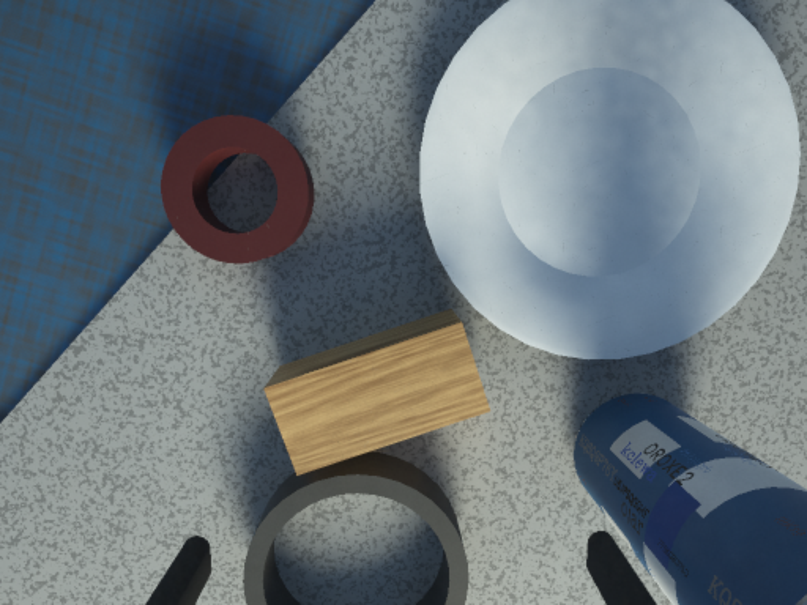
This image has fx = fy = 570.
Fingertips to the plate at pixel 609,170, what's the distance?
approx. 176 millimetres
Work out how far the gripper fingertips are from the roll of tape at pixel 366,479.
approx. 108 millimetres
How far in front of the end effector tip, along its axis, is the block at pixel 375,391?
approx. 93 millimetres
